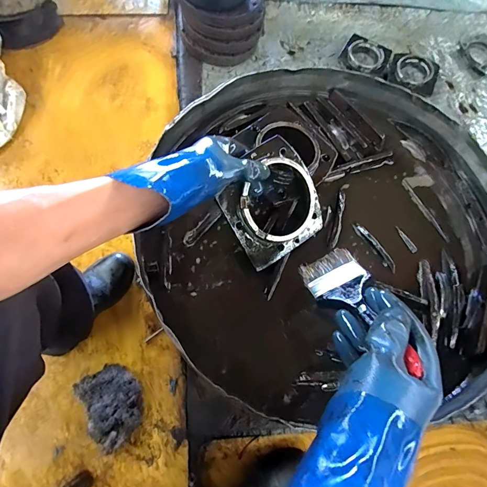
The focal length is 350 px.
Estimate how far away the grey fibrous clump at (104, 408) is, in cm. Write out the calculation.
Endpoints: (83, 377), (120, 446)
Actual size ≈ 17.3 cm
Size in pixels = √((120 − 83)² + (446 − 377)²) = 78 px
Depth = focal length × actual size / size in pixels = 350 × 17.3 / 78 = 77.6 cm
